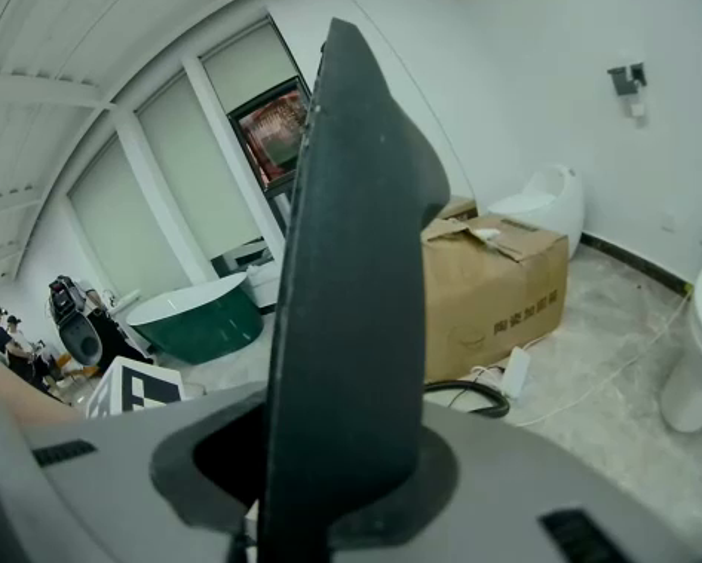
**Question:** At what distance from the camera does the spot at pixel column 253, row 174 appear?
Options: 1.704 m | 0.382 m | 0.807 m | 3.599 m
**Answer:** 1.704 m

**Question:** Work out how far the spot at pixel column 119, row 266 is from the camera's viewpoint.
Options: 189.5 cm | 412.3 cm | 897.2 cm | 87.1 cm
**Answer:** 189.5 cm

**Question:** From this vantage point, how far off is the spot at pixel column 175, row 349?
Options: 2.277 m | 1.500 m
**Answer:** 1.500 m

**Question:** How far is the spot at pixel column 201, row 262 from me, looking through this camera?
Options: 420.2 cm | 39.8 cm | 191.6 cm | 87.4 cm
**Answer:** 191.6 cm

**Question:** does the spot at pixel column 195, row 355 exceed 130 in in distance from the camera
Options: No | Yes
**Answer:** No

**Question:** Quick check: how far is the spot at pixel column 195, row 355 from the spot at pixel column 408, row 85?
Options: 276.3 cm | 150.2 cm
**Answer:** 276.3 cm

